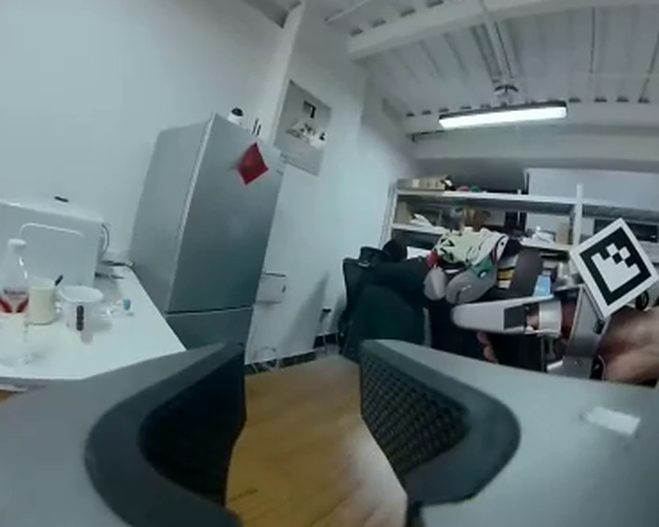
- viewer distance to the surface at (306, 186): 2.00 metres
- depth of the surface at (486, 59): 1.92 metres
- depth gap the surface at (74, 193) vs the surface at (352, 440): 0.48 metres
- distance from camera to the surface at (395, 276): 1.60 metres
